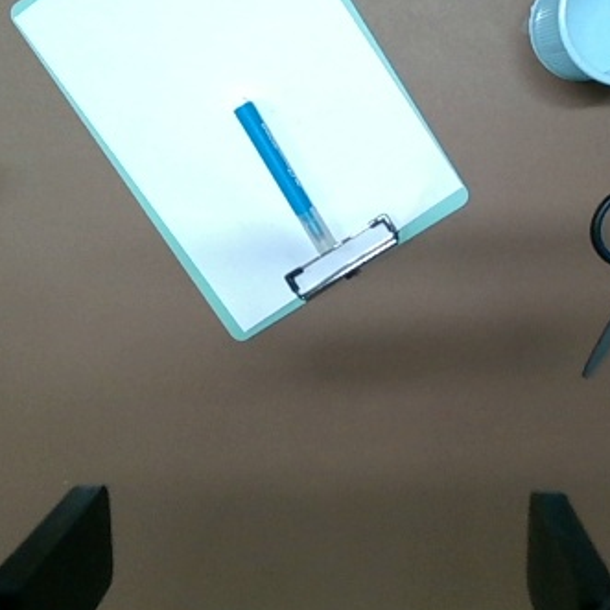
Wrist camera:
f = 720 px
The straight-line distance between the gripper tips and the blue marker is 40.6cm.
